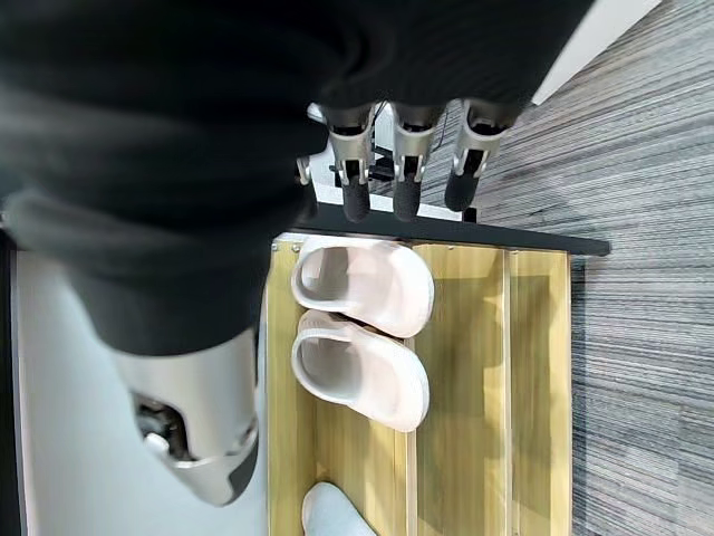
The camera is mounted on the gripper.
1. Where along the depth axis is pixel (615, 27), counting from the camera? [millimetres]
516 millimetres
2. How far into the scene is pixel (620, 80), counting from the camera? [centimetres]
53.5 centimetres
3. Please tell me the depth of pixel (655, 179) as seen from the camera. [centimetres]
50.6 centimetres
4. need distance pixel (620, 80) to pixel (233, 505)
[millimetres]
844 millimetres
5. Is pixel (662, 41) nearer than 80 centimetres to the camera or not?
yes
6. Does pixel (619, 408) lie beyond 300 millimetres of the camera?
yes
